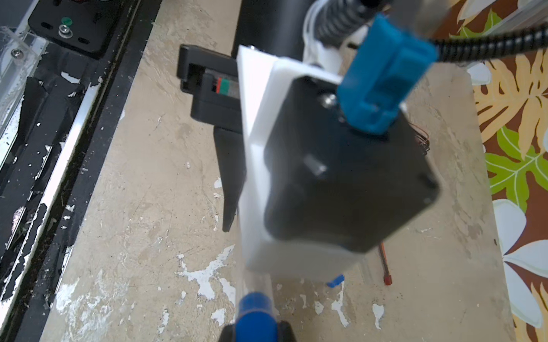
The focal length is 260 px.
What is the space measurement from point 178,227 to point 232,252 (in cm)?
6.7

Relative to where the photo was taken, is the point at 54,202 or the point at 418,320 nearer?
the point at 54,202

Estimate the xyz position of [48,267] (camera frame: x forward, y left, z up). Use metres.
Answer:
(0.213, 0.205, -0.082)

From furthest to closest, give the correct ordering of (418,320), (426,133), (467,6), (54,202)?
(467,6)
(426,133)
(418,320)
(54,202)

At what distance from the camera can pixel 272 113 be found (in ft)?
0.239

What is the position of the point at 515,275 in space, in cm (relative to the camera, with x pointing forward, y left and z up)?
(52.3, -45.9, -19.0)

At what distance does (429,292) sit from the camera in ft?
1.363

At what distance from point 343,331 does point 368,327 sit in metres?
0.041

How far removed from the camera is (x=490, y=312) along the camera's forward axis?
46.7 centimetres

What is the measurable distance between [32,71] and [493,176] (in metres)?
0.815

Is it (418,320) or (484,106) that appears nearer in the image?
(418,320)

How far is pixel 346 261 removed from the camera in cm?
6.8

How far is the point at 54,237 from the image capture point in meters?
0.223

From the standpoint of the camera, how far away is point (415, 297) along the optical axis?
1.311 feet

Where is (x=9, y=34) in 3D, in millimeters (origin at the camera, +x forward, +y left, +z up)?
(255, 272, 131)

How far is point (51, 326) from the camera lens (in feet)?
0.657

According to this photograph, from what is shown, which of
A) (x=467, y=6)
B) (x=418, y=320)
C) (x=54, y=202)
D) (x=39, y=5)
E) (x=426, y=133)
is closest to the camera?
(x=54, y=202)

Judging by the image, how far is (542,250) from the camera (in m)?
0.504

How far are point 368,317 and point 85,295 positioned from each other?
1.106ft

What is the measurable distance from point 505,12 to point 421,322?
66.6 centimetres

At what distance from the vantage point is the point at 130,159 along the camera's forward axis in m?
0.276

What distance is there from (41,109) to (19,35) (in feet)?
0.259

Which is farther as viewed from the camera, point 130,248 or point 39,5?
point 39,5
